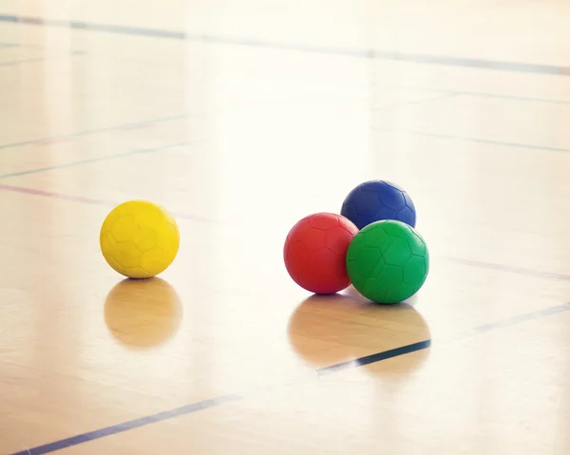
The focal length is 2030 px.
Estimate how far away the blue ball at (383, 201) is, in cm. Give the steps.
Opposite edges: (340, 211), (415, 209)
Actual size ≈ 33.9 cm
Size in pixels = √((415 - 340)² + (211 - 209)²) = 75 px
Depth = focal length × actual size / size in pixels = 2030 × 33.9 / 75 = 917.6 cm
